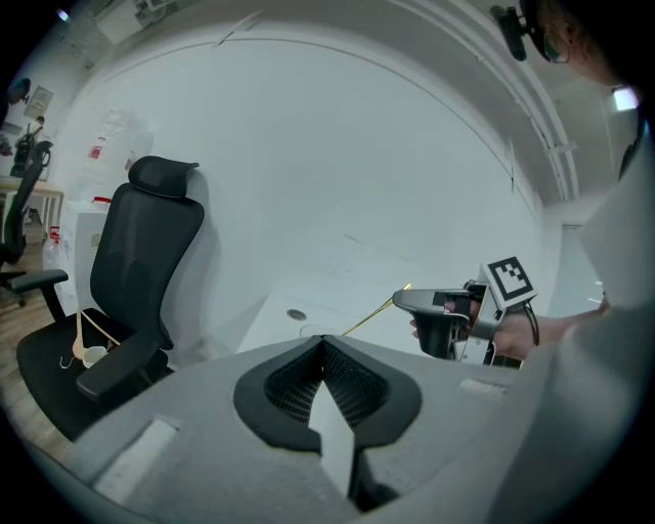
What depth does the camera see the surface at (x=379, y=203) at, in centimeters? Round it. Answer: 60 cm
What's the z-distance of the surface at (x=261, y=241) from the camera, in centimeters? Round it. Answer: 56 cm
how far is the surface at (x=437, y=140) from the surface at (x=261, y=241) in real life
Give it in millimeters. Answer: 1035 mm
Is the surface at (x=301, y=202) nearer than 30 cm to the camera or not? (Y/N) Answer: N
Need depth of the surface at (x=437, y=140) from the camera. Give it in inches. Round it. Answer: 24 in
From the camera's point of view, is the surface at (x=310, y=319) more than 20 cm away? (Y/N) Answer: Y
